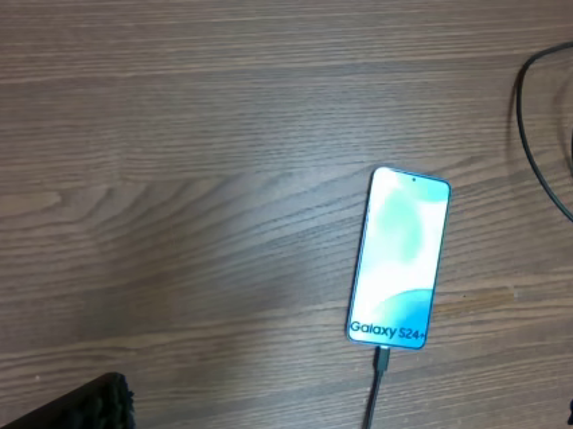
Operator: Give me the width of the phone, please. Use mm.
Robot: I'd say 73 millimeters.
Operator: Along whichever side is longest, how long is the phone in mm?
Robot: Best guess, 157 millimeters.
